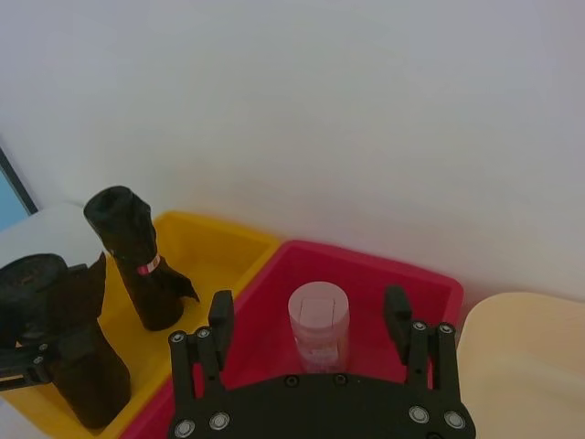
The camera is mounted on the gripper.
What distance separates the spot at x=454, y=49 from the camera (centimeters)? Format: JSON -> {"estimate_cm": 23.8}
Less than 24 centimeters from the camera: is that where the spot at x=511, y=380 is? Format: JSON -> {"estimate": false}
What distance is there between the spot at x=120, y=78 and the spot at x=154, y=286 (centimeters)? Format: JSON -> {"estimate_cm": 25.1}
